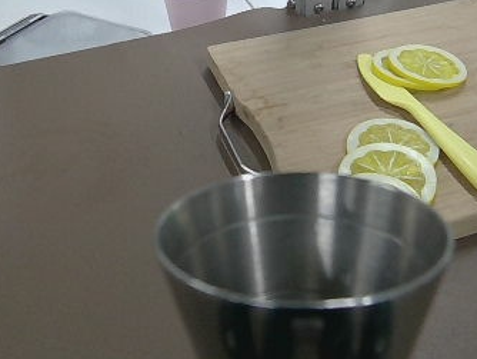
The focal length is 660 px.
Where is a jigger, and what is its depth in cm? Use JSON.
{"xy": [303, 275], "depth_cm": 17.4}
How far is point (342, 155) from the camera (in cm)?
42.1
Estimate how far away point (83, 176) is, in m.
0.439
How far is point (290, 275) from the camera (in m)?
0.174
